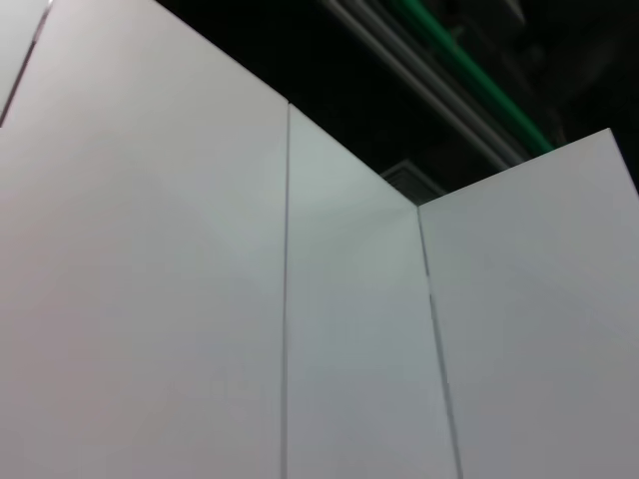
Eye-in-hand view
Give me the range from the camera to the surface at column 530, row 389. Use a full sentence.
By my estimate, the surface at column 530, row 389 is 902 millimetres from the camera.
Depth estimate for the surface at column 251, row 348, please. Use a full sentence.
The surface at column 251, row 348 sits 684 millimetres from the camera.
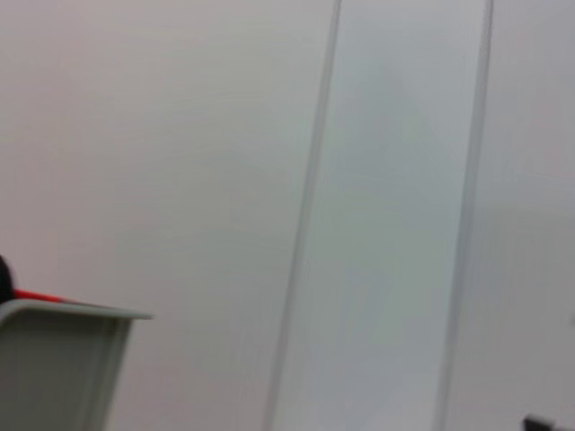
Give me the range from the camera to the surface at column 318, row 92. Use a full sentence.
By my estimate, the surface at column 318, row 92 is 587 millimetres from the camera.
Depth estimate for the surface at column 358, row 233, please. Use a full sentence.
The surface at column 358, row 233 sits 638 millimetres from the camera.
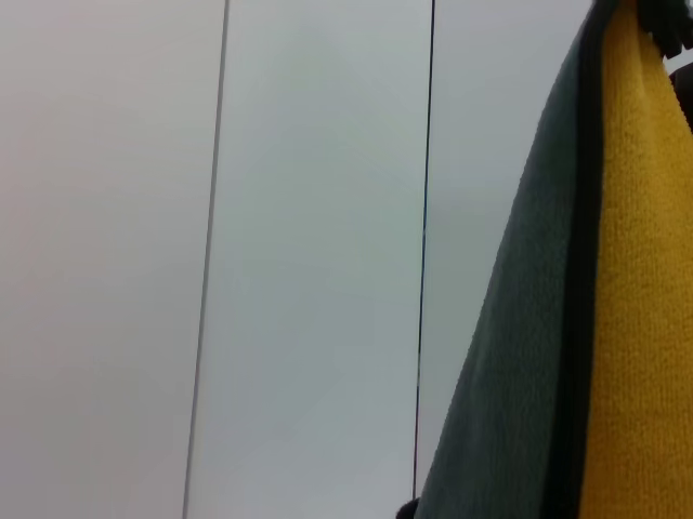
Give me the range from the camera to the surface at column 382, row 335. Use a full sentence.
By my estimate, the surface at column 382, row 335 is 748 millimetres from the camera.
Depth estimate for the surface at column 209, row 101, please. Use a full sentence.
The surface at column 209, row 101 sits 535 millimetres from the camera.
